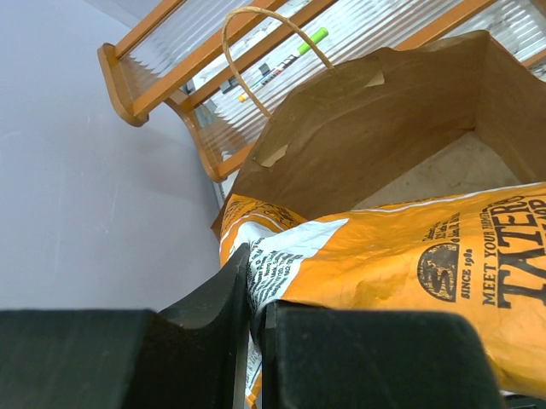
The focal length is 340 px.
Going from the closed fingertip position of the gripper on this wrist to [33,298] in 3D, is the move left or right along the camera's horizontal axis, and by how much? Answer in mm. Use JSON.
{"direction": "left", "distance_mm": 217}

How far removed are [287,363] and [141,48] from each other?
41.5 centimetres

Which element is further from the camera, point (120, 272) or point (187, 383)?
point (120, 272)

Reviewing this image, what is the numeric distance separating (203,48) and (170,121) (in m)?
0.324

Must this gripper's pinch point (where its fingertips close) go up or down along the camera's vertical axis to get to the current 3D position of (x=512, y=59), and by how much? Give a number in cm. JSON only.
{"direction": "up", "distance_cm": 12.4}

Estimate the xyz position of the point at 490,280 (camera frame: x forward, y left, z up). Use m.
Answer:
(0.079, -0.051, -0.017)

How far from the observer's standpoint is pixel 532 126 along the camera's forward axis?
298mm

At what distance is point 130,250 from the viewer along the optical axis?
0.422m

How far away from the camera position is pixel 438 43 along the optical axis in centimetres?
25.7

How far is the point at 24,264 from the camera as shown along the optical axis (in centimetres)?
31.0

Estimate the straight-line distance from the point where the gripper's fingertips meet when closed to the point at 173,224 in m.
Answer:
0.397

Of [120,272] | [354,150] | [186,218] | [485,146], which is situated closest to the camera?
[120,272]

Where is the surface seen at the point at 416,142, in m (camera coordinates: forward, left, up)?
(0.460, -0.194, 0.092)

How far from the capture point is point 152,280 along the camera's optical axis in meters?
0.437

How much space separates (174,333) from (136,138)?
533 mm

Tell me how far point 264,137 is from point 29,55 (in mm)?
321

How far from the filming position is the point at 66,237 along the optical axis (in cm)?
35.7

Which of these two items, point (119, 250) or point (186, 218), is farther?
point (186, 218)

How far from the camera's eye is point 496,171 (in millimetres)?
453

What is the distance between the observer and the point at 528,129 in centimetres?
31.2

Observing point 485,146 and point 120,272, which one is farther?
point 485,146

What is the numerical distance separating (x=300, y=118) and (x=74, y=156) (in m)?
0.278

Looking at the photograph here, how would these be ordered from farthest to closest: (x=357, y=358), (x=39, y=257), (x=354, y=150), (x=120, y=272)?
1. (x=354, y=150)
2. (x=120, y=272)
3. (x=39, y=257)
4. (x=357, y=358)

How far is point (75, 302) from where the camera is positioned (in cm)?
33.8

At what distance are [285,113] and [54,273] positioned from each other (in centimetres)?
27.9

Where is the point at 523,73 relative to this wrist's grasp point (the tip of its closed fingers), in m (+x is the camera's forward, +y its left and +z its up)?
(0.086, -0.183, 0.115)

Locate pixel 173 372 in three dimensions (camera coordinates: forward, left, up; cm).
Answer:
(3.6, 1.1, -1.8)
